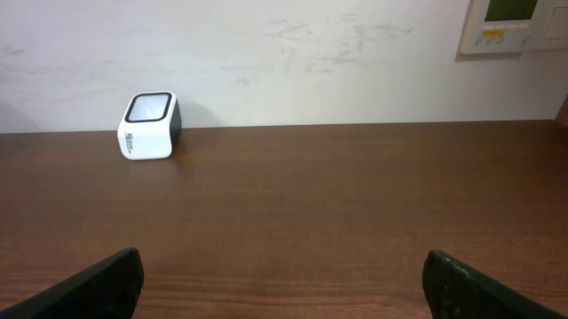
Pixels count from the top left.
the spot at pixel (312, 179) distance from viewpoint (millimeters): 445
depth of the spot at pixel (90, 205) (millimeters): 408
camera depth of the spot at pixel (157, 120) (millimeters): 510
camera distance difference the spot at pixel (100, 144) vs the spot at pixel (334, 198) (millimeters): 180
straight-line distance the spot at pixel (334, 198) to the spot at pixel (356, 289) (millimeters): 145
